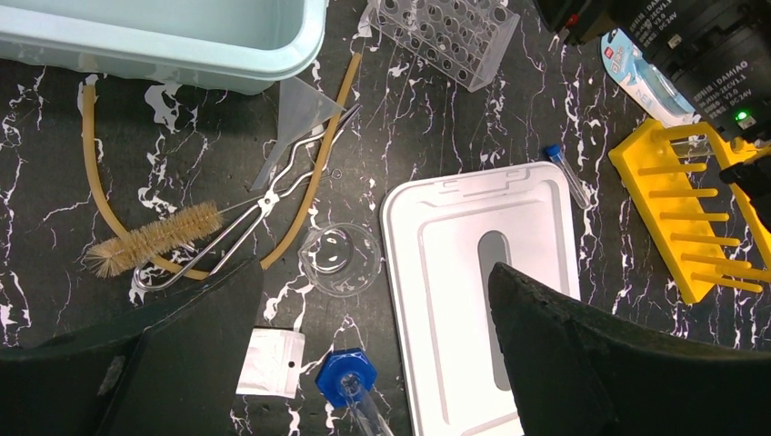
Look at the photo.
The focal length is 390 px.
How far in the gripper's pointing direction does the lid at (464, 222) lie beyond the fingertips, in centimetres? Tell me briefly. About 16.7 cm.
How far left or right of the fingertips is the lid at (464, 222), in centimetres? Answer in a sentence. It comes to 8.7 cm to the right.
